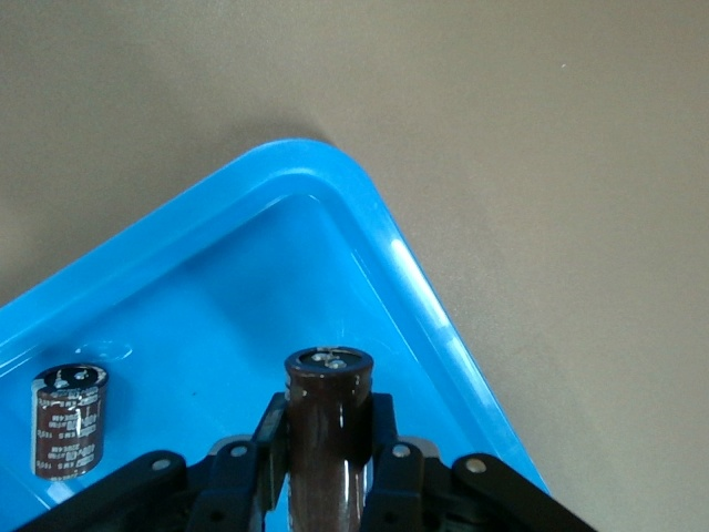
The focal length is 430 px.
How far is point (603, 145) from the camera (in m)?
0.211
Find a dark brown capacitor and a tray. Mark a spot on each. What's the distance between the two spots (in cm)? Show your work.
Dark brown capacitor: pixel (68, 392), depth: about 19.0 cm
Tray: pixel (281, 255), depth: about 20.9 cm
Offset in the image plane: about 11.1 cm
Depth offset = 20.9 - 19.0 = 1.9 cm
Total distance = sqrt(offset in the image plane^2 + depth offset^2) = sqrt(11.1^2 + 1.9^2) = 11.3 cm
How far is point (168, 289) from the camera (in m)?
0.208
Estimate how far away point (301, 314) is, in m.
0.218
